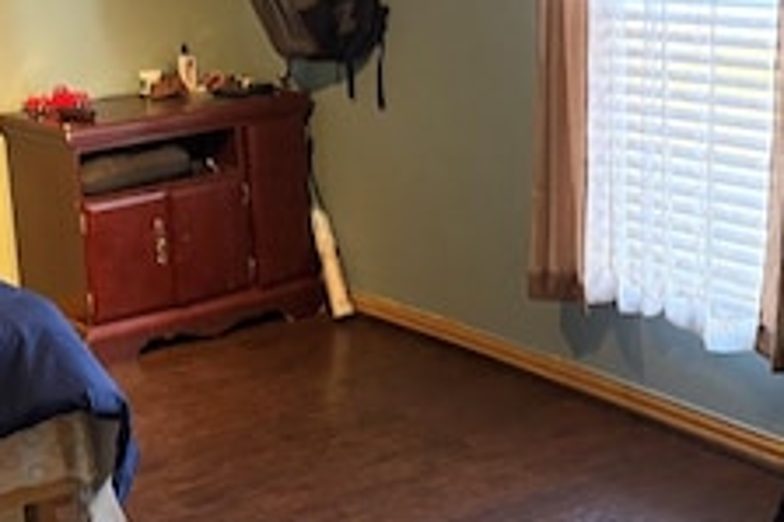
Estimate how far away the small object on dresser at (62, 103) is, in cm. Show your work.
Endpoints: (21, 106), (94, 106)
Physical size: about 23.9 cm
Apparent size = 94 - 21 = 73 px
Focal length: about 1590 px
Distance = focal length * physical size / apparent size = 1590 * 23.9 / 73 = 520.6 cm
